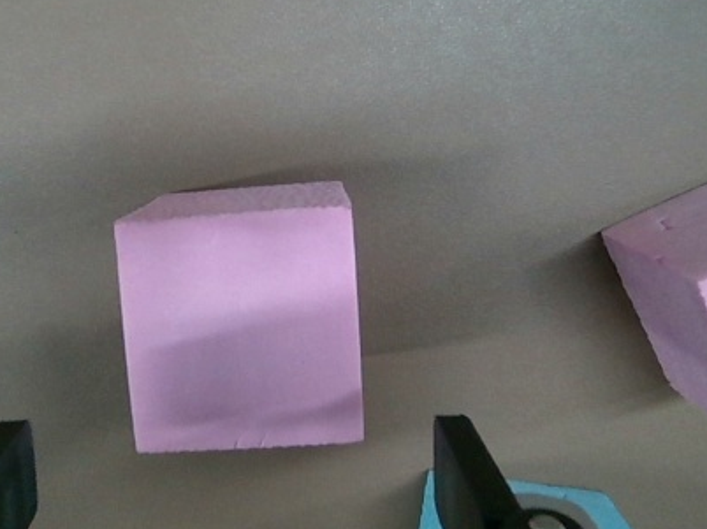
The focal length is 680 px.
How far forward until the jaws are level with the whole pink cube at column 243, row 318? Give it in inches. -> Looks like 0.3 inches.
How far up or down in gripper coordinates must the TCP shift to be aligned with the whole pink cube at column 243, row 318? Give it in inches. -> Shift 1.0 inches up.
